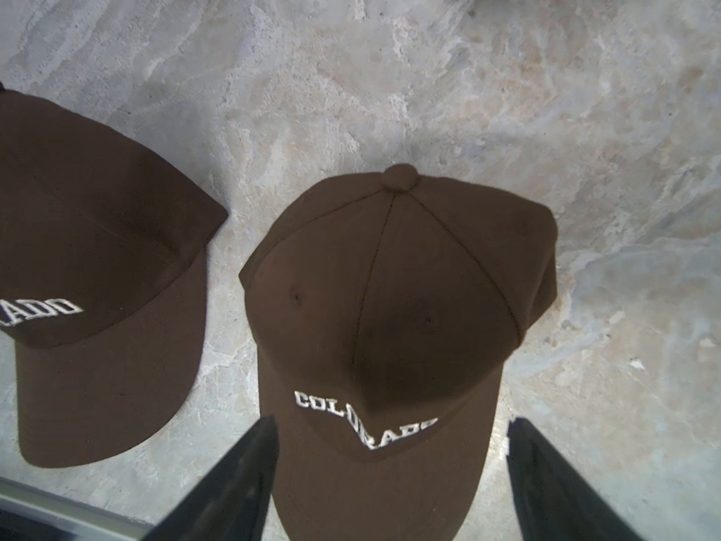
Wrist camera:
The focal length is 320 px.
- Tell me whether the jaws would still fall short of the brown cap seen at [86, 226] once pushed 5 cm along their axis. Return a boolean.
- True
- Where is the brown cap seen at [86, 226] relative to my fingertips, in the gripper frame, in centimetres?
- Left by 16.9 cm / up by 2.1 cm / forward by 9.8 cm.
